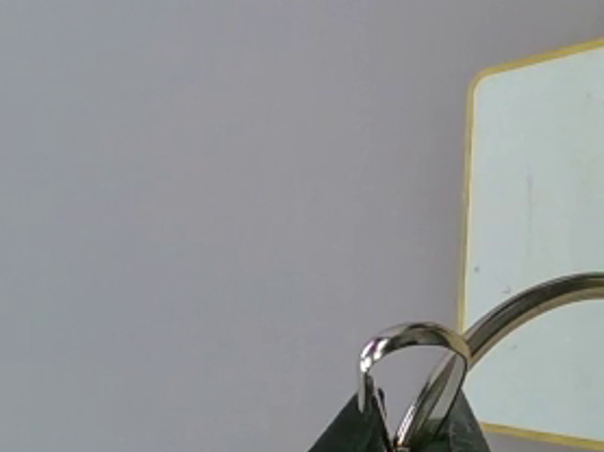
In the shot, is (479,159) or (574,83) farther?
(479,159)

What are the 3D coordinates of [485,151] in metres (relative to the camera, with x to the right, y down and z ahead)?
(0.152, -0.062, 0.688)

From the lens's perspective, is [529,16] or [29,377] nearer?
[29,377]

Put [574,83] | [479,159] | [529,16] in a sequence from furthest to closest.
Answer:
1. [529,16]
2. [479,159]
3. [574,83]

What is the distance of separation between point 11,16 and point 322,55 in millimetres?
255

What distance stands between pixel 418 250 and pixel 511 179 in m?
0.107

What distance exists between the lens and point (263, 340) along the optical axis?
2.305 ft

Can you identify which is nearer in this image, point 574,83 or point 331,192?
point 574,83

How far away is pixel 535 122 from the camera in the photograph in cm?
64.7

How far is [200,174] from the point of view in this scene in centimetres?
72.9

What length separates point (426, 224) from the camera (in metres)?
0.724

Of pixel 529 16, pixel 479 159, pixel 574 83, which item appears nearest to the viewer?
pixel 574 83

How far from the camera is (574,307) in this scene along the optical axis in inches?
23.40

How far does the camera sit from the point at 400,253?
28.29 inches

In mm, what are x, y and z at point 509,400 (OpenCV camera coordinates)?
(160, 136, 635)

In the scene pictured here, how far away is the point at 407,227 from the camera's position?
723 millimetres

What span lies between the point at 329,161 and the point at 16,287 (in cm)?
26.7

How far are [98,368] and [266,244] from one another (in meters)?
0.163

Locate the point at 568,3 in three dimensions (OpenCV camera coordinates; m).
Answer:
(0.248, -0.209, 0.768)

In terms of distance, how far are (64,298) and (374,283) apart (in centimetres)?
24.7

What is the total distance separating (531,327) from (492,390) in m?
0.063

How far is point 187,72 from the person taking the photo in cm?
74.7

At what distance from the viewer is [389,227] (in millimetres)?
723
